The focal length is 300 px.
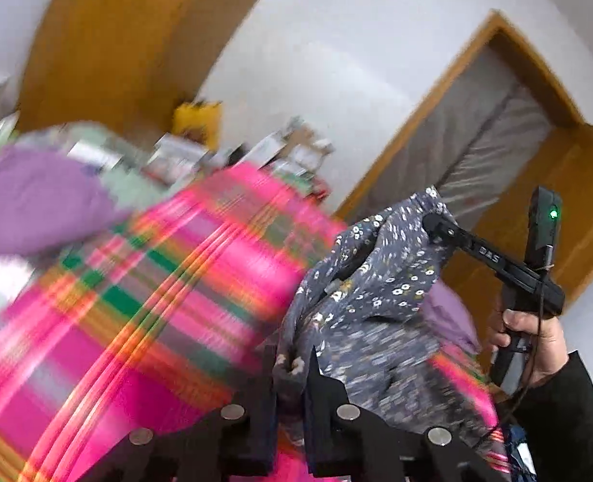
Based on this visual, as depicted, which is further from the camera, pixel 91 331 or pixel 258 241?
pixel 258 241

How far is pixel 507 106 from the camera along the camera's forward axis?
1.378 meters

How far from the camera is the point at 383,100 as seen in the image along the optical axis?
128.8 cm

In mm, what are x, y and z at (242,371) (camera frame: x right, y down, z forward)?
(-49, 117, 244)

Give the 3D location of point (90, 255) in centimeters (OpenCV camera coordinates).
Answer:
(-20.3, 0.8, 24.0)

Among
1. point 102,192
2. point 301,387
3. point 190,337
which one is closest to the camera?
point 301,387

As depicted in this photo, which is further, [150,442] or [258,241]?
[258,241]

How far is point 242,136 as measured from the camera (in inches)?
57.26

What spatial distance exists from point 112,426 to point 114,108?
110.6cm

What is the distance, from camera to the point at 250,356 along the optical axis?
0.264 m

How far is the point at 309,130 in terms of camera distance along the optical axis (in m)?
1.327

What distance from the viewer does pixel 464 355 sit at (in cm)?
58.0

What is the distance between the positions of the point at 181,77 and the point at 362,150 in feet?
3.020

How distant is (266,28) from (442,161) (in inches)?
49.12

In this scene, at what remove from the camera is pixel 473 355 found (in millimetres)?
614

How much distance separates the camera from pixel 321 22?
115.9 cm

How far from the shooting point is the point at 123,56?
2.533 feet

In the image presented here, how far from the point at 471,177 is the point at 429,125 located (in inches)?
17.03

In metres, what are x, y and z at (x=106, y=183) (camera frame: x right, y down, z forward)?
(-0.395, -0.132, 0.522)

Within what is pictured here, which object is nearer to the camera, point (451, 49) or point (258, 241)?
point (258, 241)

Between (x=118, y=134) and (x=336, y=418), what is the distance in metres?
1.185

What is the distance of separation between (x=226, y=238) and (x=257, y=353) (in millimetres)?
179

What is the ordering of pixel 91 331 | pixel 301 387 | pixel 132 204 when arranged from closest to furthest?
pixel 301 387 → pixel 91 331 → pixel 132 204
